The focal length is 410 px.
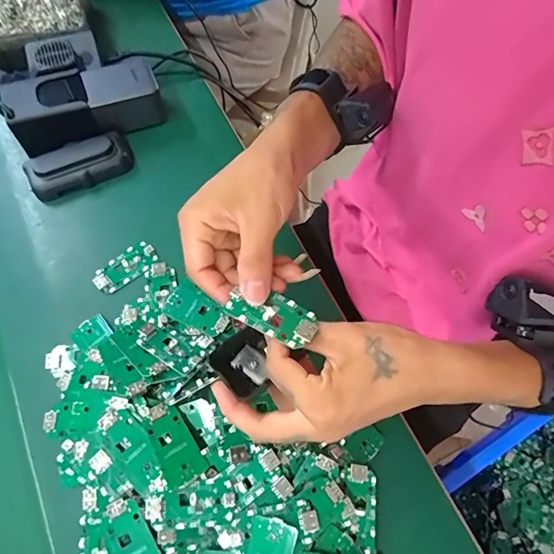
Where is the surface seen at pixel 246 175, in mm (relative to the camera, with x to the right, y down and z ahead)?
(-21, -70, 285)

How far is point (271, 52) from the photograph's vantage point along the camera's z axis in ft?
2.570

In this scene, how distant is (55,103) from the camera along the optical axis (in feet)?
1.402

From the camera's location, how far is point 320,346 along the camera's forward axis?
26.9cm

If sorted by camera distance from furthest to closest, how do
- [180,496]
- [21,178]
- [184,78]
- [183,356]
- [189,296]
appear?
[184,78], [21,178], [189,296], [183,356], [180,496]

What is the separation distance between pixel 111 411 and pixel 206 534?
0.119 meters

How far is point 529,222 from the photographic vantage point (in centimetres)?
26.9

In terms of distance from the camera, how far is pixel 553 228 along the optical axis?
0.253 m

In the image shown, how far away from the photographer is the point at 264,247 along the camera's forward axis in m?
0.278

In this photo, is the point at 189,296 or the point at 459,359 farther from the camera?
the point at 189,296

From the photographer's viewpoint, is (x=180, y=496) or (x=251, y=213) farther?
(x=180, y=496)

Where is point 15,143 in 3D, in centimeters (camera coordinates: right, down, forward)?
(-30.1, -15.3, 47.5)

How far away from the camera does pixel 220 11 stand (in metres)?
0.685

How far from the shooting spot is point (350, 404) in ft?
0.792

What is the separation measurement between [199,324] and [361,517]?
0.205 m

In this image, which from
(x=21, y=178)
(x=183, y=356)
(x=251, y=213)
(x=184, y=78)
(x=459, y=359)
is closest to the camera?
(x=459, y=359)

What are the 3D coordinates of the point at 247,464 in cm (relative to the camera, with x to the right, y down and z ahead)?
(-2.3, 14.6, 32.3)

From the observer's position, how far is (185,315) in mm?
377

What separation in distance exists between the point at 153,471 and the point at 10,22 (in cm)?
55.4

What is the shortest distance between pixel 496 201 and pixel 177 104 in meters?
0.382

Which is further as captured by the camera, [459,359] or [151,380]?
[151,380]

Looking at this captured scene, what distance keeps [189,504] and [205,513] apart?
0.58 inches

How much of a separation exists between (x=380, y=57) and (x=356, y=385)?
303 mm
